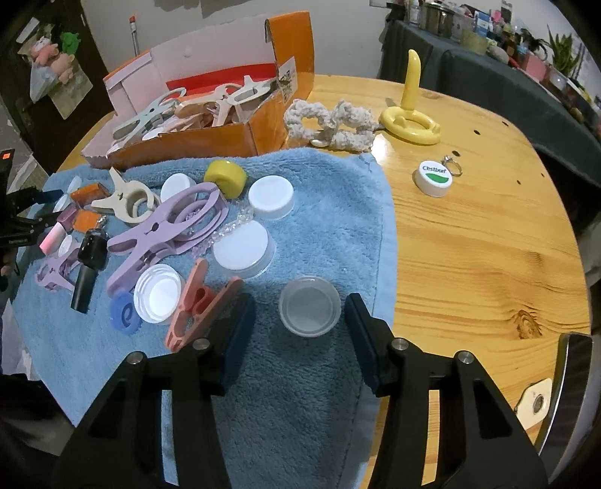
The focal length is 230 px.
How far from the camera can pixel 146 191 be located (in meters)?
0.154

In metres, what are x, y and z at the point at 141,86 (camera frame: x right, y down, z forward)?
(-0.260, -0.254, 0.255)

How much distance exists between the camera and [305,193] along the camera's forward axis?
162mm

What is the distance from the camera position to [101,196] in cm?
18.5

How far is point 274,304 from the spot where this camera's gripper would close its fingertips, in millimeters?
15

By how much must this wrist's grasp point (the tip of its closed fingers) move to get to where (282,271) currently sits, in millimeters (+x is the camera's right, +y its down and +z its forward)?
(-11, -18, 8)

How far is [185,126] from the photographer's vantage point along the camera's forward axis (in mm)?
190

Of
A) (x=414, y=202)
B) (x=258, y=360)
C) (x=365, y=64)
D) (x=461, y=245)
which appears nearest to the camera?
(x=258, y=360)

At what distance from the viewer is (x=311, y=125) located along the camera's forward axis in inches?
7.94

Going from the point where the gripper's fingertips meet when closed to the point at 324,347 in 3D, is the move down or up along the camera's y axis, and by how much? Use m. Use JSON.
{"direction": "down", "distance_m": 0.020}

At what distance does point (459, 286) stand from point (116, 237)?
254mm

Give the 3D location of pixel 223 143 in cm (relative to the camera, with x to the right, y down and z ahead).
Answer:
(-5.4, -6.9, 15.0)

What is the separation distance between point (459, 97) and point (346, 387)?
621 millimetres

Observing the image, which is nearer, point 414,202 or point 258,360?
point 258,360

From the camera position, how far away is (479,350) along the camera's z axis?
3.99 inches

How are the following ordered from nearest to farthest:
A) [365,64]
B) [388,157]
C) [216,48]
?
[388,157]
[216,48]
[365,64]

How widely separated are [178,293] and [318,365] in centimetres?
9.1

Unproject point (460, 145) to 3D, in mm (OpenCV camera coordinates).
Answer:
(177, -103, 194)

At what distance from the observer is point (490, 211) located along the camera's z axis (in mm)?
150

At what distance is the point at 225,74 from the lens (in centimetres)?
27.8

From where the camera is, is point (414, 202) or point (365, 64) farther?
point (365, 64)

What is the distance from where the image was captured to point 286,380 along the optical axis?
0.345 ft

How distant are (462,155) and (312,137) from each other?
158 mm

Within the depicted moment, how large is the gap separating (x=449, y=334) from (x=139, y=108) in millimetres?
475

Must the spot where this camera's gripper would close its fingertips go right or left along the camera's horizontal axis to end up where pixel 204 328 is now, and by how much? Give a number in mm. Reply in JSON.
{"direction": "left", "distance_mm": 54}

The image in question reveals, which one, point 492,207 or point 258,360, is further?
point 492,207

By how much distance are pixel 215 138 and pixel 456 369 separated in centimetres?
18.6
